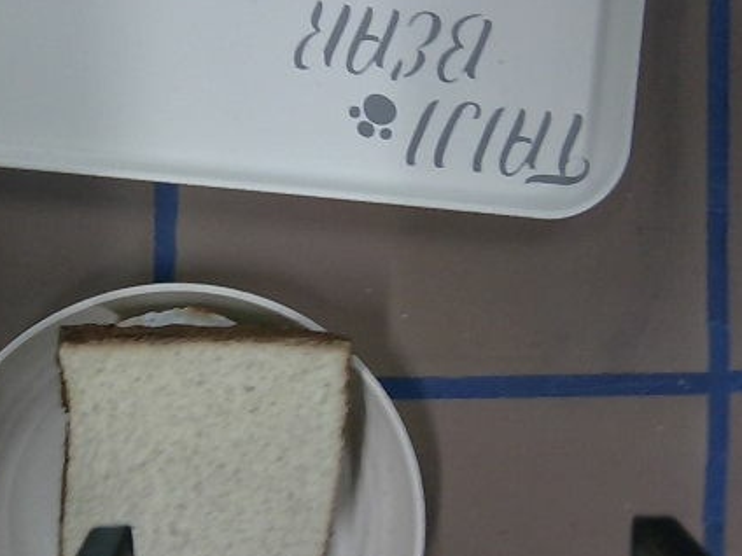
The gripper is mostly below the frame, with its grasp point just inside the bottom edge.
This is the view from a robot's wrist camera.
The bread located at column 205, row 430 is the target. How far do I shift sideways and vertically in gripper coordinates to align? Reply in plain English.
In the end effector's frame, pointing the fingers straight at the bread located at column 205, row 430 calls for a shift of 5.4 cm to the left and 2.6 cm down.
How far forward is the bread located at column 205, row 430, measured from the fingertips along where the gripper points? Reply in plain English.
For the fingertips to be even with the bread located at column 205, row 430, the arm must advance 13.9 cm.
